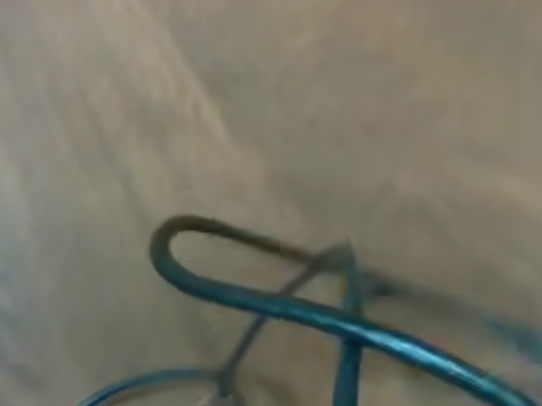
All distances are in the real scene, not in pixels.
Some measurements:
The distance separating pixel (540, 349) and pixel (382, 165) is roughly 0.15 meters.
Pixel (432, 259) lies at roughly 0.37 meters from the camera.
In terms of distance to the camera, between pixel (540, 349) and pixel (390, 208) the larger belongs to pixel (390, 208).
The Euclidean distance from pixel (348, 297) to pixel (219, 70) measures 0.22 meters.
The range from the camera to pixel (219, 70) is 0.51 meters.
